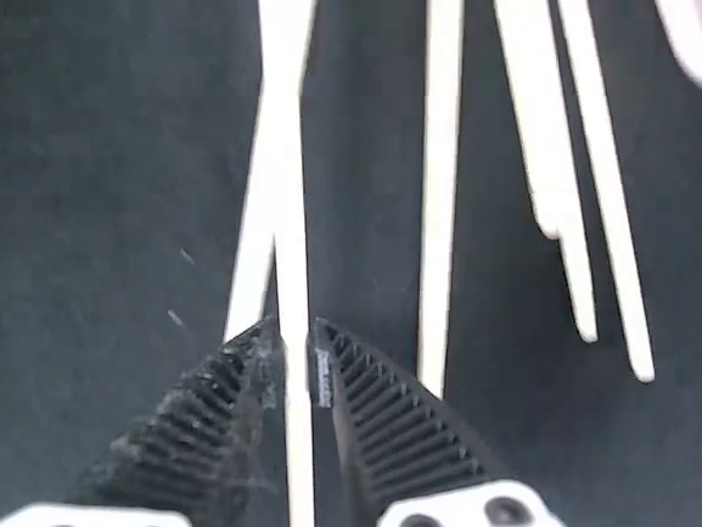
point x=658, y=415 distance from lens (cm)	18.4
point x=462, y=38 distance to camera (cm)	14.1
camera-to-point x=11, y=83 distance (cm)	12.1
